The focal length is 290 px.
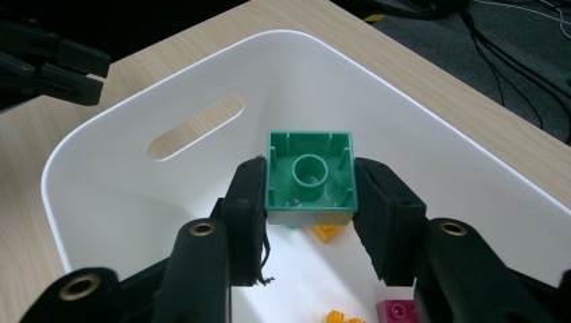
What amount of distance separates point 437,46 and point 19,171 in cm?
157.0

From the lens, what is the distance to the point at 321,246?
10.38 inches

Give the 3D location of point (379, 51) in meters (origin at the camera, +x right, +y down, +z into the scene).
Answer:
(0.133, -0.154, 0.412)

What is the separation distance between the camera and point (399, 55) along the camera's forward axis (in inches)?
16.01

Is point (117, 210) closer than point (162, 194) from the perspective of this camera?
Yes

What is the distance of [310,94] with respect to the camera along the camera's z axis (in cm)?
23.0

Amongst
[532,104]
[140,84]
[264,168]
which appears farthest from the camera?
[532,104]

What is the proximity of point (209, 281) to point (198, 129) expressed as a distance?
31.1 centimetres

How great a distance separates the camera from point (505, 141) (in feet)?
1.074

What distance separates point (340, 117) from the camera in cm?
22.1

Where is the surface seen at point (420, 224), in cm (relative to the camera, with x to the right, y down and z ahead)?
(3.4, 1.6, 7.3)

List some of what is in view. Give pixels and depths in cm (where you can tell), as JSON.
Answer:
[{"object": "bin", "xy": [121, 175], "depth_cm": 19.8}, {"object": "green brick", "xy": [310, 176], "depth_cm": 11.1}, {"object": "magenta brick", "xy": [396, 314]}]

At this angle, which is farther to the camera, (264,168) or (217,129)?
(217,129)

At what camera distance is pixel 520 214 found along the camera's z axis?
0.147m

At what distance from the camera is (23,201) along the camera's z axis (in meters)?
0.302

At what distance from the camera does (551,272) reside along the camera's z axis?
0.147 metres

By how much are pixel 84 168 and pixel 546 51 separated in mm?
1834

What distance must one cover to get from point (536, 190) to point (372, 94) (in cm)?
9.6
